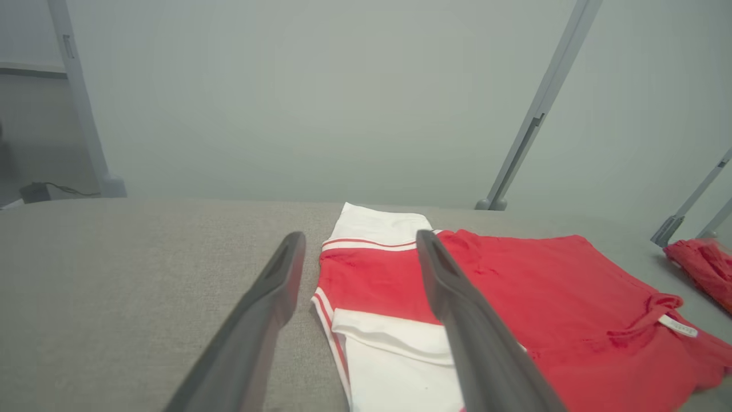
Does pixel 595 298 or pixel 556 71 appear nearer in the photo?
pixel 595 298

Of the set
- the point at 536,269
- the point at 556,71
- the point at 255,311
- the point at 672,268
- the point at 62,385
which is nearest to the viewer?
the point at 255,311

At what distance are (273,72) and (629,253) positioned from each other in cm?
72.1

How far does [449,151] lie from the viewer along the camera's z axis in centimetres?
73.0

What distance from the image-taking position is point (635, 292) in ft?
1.086

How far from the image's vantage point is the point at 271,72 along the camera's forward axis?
21.75 inches

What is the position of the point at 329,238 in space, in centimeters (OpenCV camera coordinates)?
(-4.2, 2.1, 31.9)

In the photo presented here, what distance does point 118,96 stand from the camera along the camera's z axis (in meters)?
0.523

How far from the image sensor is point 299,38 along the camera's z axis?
20.76 inches

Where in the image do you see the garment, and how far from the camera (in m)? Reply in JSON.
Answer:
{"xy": [514, 286], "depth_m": 0.297}

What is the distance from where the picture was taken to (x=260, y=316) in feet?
0.235

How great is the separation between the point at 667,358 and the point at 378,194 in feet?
1.999

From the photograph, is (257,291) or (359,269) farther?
(359,269)

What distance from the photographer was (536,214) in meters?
0.518

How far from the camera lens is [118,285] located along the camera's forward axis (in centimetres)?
22.2

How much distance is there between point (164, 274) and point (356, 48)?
52.9 centimetres

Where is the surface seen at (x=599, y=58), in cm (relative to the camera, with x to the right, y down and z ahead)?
(56.1, -39.2, 64.5)

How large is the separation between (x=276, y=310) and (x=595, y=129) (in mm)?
987
